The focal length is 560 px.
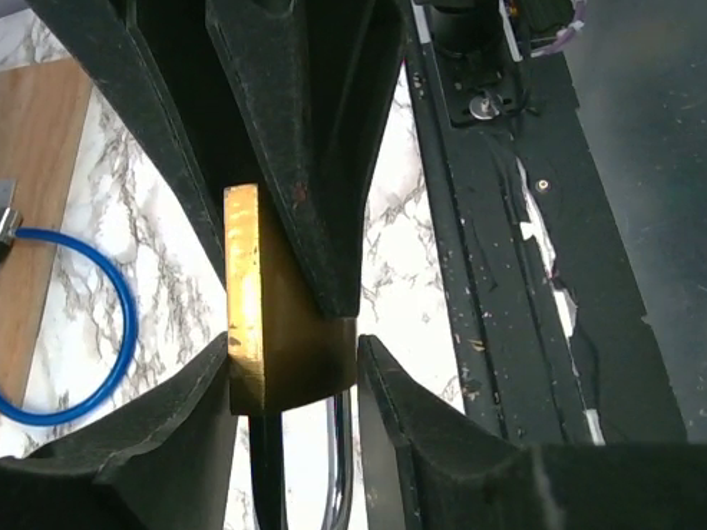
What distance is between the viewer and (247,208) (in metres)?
0.12

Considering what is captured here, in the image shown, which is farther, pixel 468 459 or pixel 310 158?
pixel 310 158

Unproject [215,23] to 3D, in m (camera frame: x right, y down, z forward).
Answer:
(-0.024, -0.042, 0.097)

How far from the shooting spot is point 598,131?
1.676 ft

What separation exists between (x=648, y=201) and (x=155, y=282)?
1.501 ft

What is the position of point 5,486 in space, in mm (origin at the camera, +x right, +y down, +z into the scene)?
(-26, 17, 40)

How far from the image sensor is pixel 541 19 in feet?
1.86

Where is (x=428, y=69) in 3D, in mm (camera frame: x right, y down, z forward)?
(75, -198, 577)

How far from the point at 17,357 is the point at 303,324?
543 mm

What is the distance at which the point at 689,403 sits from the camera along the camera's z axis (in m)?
0.42

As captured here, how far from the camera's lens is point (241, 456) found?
18.70 inches

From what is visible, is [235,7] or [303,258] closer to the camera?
[235,7]

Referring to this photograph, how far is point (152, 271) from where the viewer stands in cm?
56.4

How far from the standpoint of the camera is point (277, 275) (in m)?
0.12

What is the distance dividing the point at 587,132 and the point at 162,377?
0.45 m

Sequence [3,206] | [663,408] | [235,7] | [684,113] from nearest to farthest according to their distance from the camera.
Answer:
[235,7] < [663,408] < [684,113] < [3,206]

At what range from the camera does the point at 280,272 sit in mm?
125

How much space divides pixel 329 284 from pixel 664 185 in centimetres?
44.2

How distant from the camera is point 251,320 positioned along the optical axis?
11.8cm

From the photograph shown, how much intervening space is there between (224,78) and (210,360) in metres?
0.06

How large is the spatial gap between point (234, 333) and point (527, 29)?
54.4 centimetres

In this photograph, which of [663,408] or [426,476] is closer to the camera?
[426,476]

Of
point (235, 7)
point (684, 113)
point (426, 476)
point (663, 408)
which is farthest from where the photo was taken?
point (684, 113)
